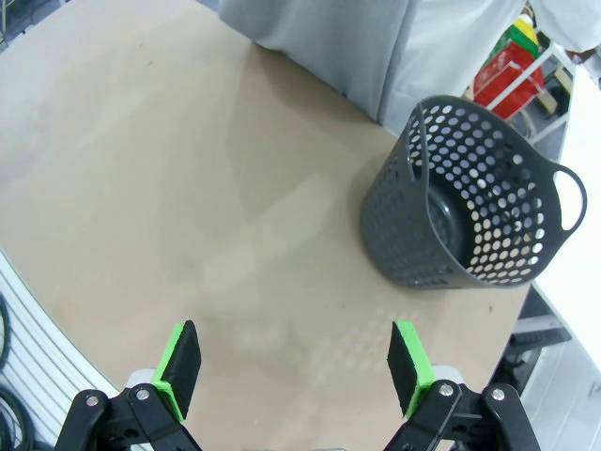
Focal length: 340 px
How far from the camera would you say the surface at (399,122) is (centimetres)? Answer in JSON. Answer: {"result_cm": 58.6}
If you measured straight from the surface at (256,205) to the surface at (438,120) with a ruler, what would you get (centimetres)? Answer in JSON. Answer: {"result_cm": 29.0}
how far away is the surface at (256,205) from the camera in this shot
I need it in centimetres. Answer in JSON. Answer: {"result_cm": 50.1}
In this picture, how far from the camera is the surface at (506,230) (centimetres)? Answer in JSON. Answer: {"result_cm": 46.6}
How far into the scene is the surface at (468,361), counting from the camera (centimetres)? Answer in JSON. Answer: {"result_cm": 50.9}
